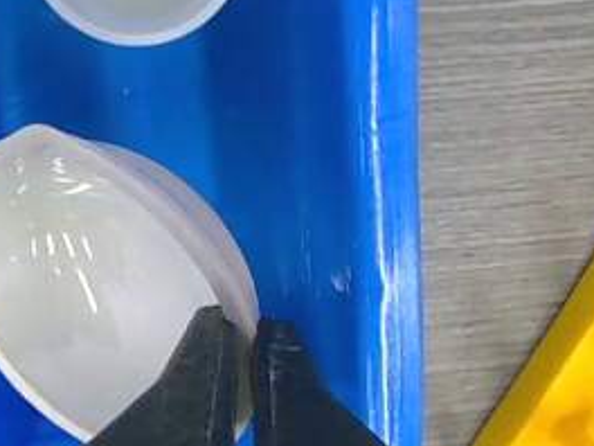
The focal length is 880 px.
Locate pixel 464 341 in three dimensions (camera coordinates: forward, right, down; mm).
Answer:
(263, 49, 35)

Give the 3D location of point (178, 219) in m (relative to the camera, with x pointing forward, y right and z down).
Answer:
(0.139, -0.019, -0.001)

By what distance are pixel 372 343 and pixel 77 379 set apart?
56 mm

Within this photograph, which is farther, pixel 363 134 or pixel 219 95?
pixel 219 95

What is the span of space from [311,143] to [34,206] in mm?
95

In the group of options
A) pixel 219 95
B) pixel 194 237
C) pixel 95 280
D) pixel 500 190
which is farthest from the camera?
pixel 500 190

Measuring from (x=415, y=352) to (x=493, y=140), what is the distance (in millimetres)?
99

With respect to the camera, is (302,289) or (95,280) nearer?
(95,280)

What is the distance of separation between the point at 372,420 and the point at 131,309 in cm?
5.1

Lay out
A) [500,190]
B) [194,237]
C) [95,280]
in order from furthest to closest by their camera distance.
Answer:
[500,190]
[95,280]
[194,237]

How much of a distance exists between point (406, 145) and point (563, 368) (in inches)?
4.89

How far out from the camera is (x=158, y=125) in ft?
0.755

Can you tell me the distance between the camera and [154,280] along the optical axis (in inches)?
6.20

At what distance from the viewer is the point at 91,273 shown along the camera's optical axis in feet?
0.529

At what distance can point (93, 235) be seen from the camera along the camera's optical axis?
158 mm

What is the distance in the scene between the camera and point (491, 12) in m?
0.237

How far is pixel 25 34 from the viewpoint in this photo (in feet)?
0.721

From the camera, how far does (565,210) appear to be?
0.836 ft

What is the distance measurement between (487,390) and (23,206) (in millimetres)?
164

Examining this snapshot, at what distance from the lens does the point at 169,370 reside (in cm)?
11.1

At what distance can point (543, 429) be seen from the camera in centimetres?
25.7

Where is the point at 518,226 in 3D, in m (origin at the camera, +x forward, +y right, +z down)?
(0.255, 0.063, 0.001)

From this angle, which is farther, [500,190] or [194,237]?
[500,190]
